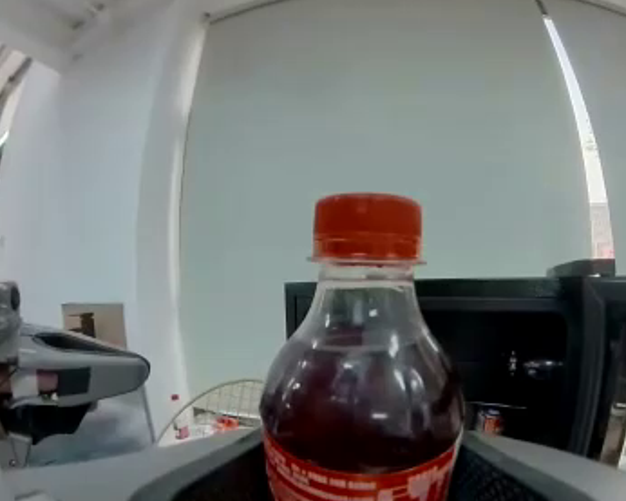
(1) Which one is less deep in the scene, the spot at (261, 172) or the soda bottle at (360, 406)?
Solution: The soda bottle at (360, 406), it seems.
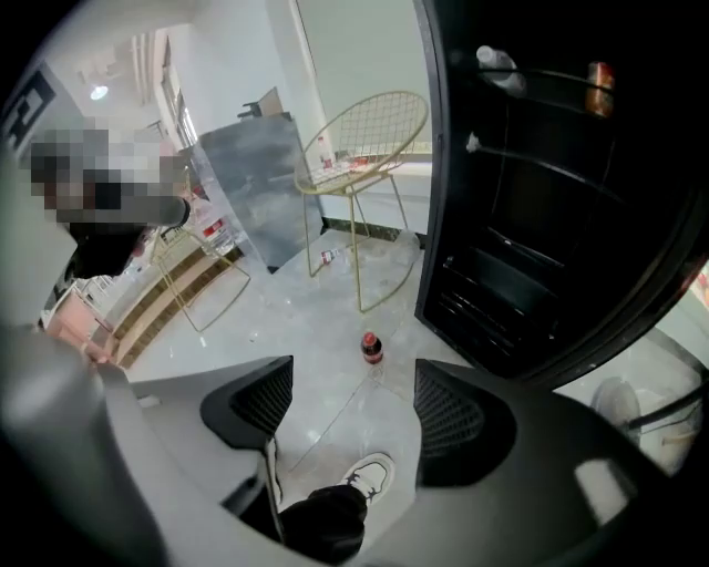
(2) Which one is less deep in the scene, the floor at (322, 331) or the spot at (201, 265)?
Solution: The floor at (322, 331), it seems.
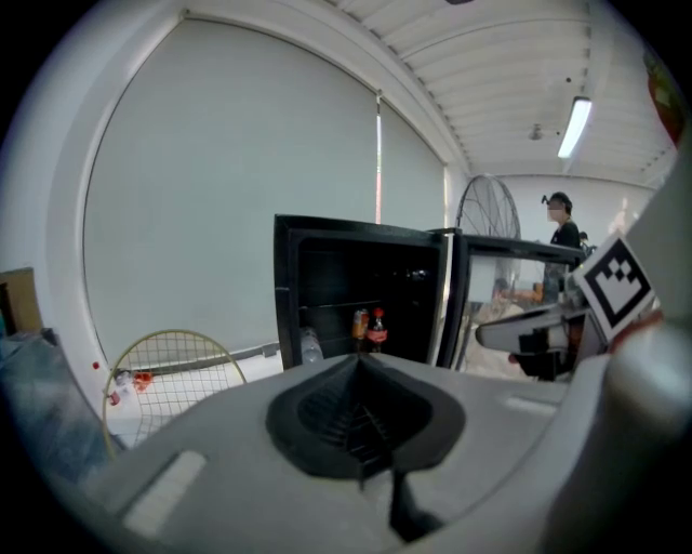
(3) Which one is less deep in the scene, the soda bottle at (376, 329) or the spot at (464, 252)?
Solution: The spot at (464, 252), it seems.
